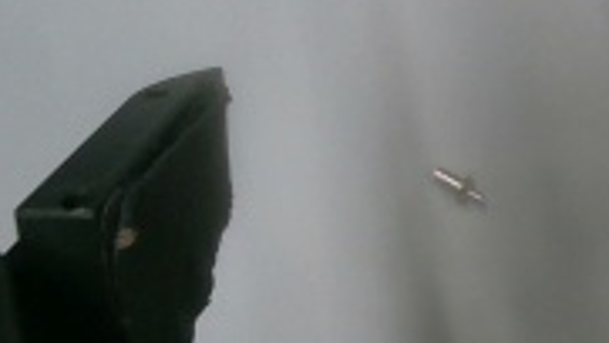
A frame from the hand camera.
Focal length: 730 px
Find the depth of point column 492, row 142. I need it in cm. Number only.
23.0

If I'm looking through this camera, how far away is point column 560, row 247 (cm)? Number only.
22.6

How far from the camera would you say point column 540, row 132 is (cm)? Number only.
23.1

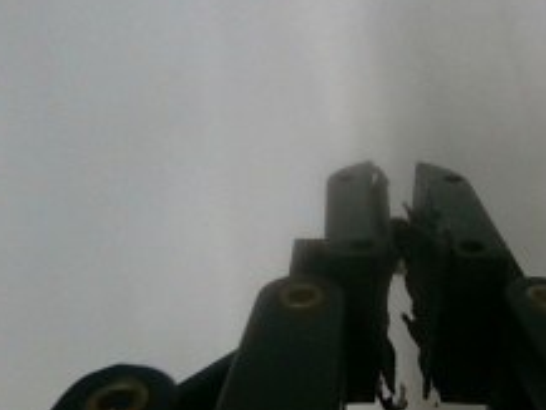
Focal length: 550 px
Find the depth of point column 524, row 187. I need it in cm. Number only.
22.0

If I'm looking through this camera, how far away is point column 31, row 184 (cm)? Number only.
22.1

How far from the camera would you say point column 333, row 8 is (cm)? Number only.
22.9

